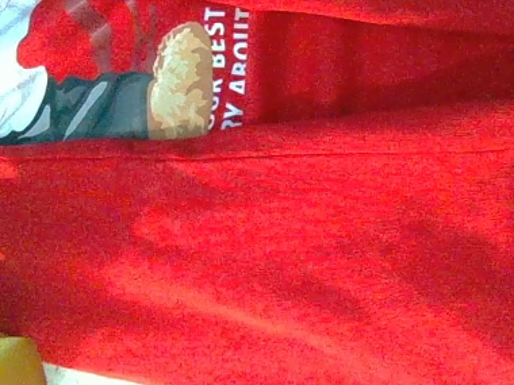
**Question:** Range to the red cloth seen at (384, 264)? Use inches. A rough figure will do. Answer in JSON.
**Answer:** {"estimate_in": 7}

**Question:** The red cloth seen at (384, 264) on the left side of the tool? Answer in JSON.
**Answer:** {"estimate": false}

